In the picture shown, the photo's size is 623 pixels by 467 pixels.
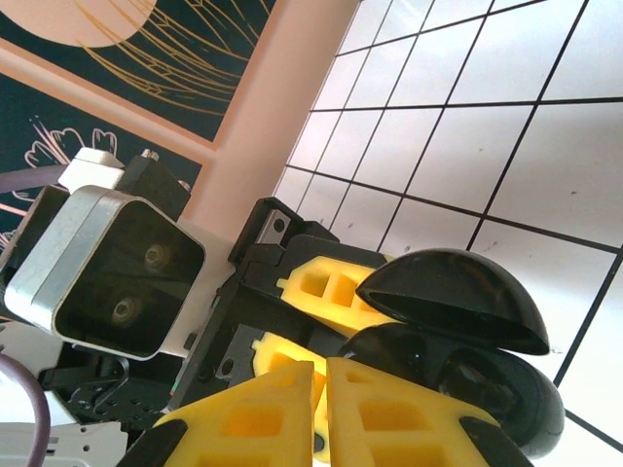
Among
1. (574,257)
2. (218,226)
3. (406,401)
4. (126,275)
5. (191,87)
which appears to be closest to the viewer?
(406,401)

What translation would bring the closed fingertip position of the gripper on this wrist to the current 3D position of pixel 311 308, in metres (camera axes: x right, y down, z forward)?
(-0.002, -0.011, 0.035)

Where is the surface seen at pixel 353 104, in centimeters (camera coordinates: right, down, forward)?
(6.0, -18.7, 53.9)

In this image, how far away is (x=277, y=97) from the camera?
0.69m

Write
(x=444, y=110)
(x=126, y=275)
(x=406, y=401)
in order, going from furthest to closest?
(x=444, y=110)
(x=126, y=275)
(x=406, y=401)

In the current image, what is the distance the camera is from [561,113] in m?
0.29

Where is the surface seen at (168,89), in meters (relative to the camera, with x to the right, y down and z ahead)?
(-0.230, -0.240, 0.616)

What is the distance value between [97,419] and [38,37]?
542 mm

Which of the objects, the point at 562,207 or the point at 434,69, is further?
the point at 434,69

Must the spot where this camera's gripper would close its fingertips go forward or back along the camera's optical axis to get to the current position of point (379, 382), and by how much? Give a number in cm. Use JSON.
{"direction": "back", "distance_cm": 1.8}

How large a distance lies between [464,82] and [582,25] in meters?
0.10

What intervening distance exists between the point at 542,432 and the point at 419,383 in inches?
1.00

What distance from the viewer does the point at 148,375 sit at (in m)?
0.23

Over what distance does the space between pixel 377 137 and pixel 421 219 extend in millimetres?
150

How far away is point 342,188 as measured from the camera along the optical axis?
493 mm

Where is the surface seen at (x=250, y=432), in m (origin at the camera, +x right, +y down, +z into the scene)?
(-0.011, 0.037, 0.072)

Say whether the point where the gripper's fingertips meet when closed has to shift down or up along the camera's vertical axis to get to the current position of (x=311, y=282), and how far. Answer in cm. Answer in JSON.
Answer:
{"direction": "up", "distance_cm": 1.9}

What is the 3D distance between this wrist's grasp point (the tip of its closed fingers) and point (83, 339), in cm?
6.3

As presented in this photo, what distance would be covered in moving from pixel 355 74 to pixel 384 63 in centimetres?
6.5

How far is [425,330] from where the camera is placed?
0.10 meters

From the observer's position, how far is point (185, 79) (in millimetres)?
624

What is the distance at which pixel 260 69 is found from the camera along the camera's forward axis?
0.67 meters

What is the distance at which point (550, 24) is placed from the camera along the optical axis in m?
0.32

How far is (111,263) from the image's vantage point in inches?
4.06

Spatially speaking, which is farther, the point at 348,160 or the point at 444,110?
the point at 348,160

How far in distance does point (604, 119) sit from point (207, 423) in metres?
0.31

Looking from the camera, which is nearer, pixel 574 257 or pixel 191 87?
pixel 574 257
